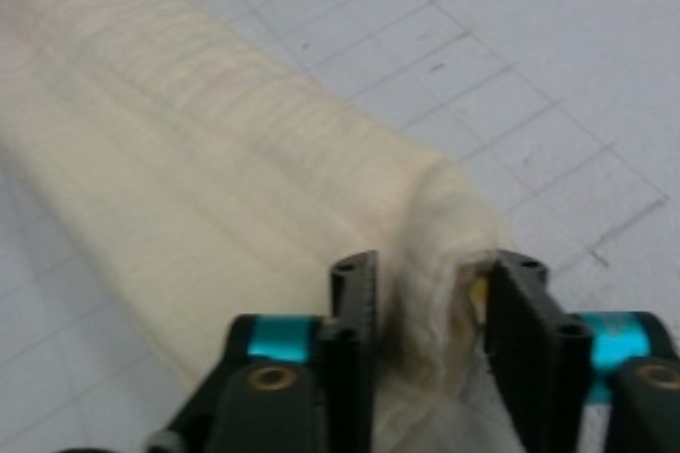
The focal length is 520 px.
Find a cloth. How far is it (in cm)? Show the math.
Pixel: (218, 178)
Edge pixels: (131, 312), (361, 116)
Apparent size = √((361 − 131)² + (312 − 116)²) = 302 px
Actual size ≈ 7.5 cm
Depth = focal length × actual size / apparent size = 520 × 7.5 / 302 = 12.9 cm
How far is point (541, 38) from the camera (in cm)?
15.3
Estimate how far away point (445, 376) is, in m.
0.096
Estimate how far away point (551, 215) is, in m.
0.125
